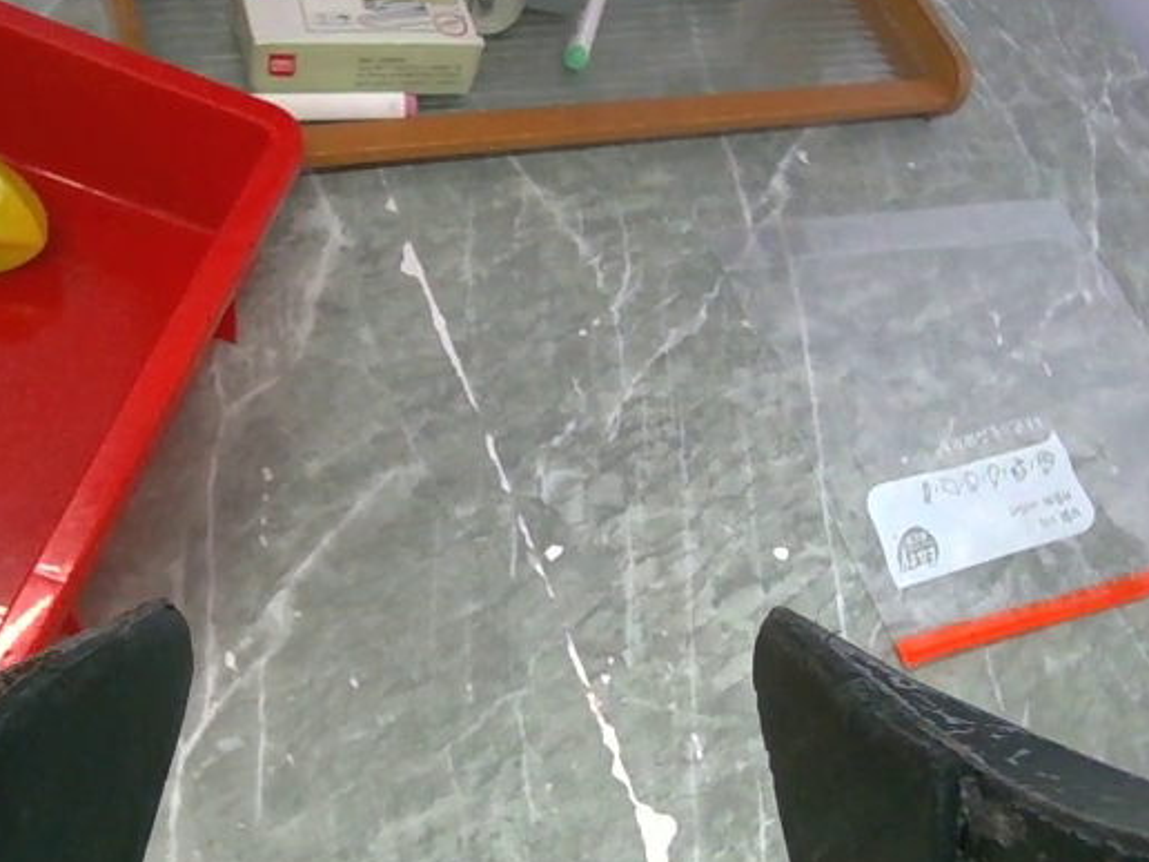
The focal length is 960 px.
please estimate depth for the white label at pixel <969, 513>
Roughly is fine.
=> 49 cm
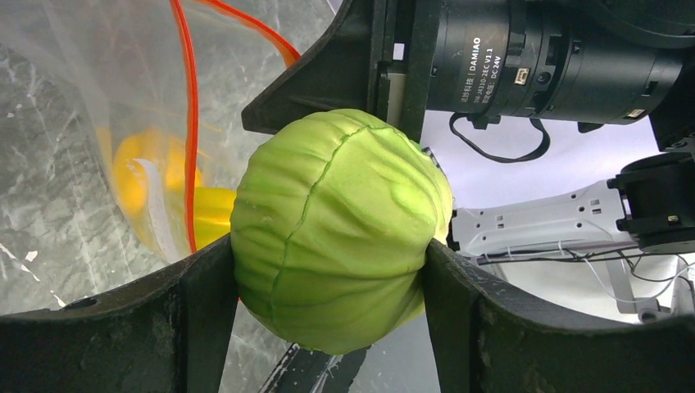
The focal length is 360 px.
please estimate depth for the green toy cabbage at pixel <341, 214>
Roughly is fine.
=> 11 cm
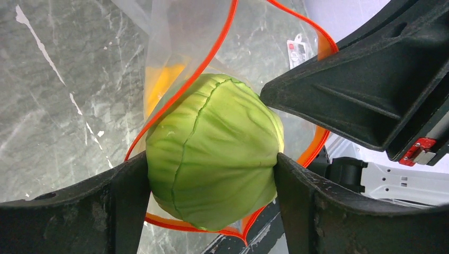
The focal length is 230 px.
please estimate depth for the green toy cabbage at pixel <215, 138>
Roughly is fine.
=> 11 cm
